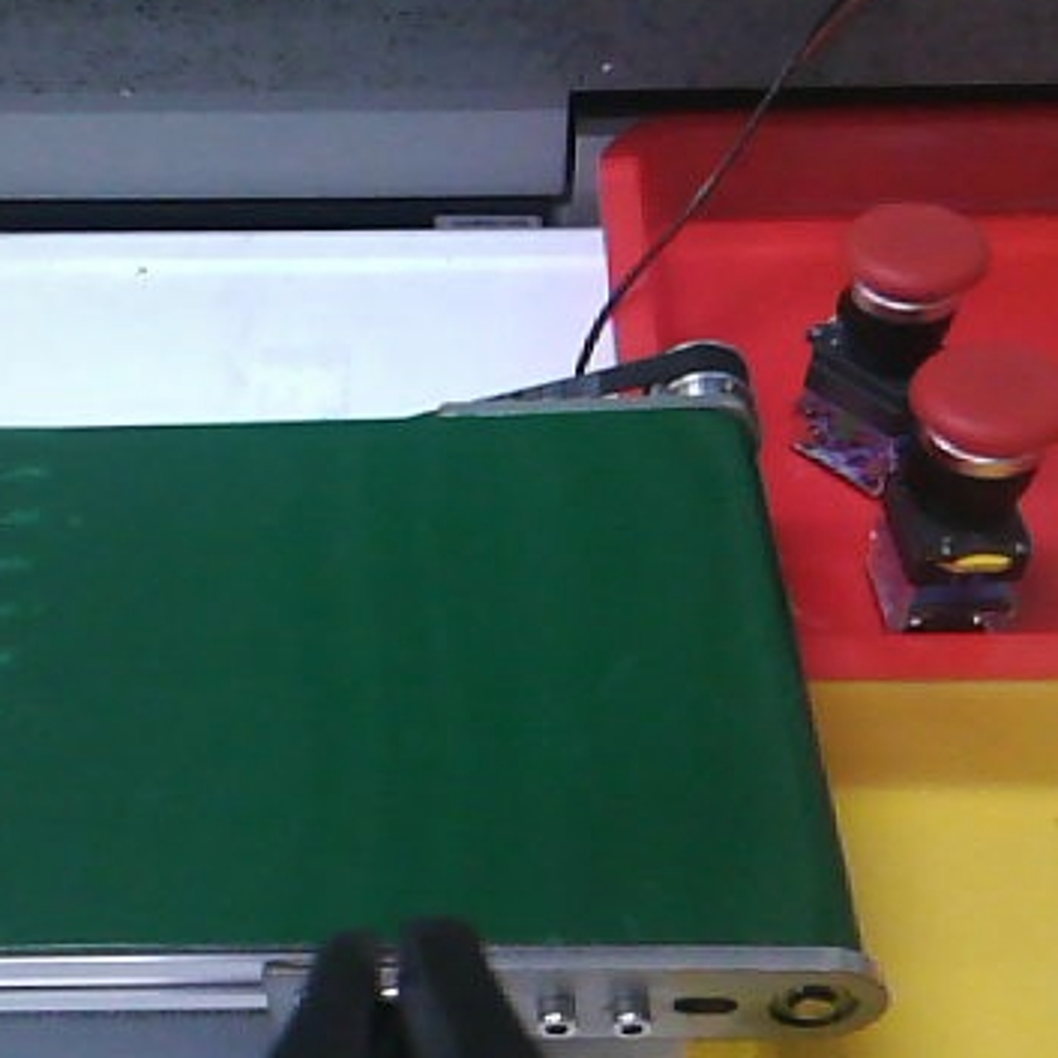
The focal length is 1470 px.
Prompt: Ignore everything else; how wide is the round red mushroom-capped button near (915, 253)? I need it in m. Tell me briefly.
Response: About 0.035 metres.

